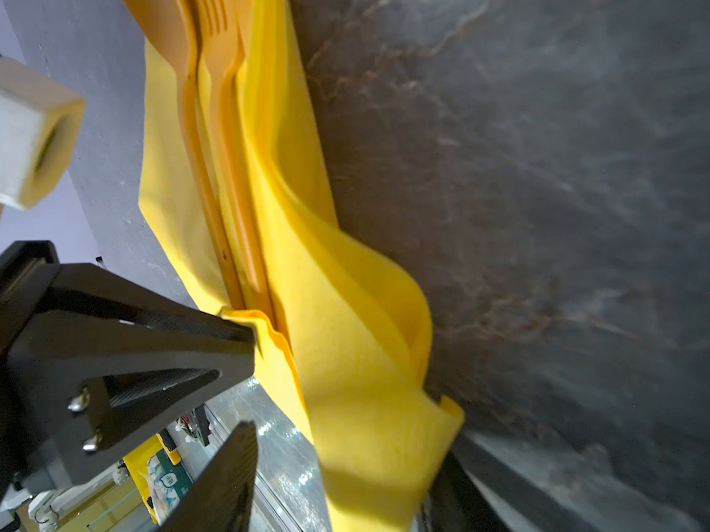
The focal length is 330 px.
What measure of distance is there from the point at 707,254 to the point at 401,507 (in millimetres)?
73

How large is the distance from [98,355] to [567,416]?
0.441 ft

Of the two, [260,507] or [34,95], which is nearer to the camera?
[34,95]

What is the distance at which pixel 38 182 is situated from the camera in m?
0.087

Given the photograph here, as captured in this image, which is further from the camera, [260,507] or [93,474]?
[260,507]

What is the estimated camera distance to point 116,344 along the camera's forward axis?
111 millimetres

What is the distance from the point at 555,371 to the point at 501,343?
0.010 meters

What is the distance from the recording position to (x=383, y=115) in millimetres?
72

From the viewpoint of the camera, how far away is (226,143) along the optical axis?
0.345ft

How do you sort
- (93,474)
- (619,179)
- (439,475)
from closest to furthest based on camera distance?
1. (619,179)
2. (439,475)
3. (93,474)

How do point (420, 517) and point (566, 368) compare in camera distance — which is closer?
point (566, 368)

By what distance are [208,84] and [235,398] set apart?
8.10 inches

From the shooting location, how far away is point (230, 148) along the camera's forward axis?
0.348 feet

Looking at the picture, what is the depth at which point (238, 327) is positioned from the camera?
0.150m

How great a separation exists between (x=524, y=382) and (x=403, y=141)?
0.056 m

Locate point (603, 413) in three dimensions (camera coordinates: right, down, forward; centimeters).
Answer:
(4.7, 2.6, 6.6)

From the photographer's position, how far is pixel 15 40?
1.275 ft

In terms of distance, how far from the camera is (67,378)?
0.334 feet

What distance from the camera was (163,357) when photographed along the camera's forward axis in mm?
120

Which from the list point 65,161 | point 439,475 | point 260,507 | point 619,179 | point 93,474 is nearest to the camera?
point 619,179

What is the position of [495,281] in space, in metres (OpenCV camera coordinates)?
(0.029, 0.003, 0.070)

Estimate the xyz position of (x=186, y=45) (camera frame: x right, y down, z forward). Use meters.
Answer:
(-0.055, -0.068, 0.100)

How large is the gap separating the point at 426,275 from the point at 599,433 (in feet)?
0.143
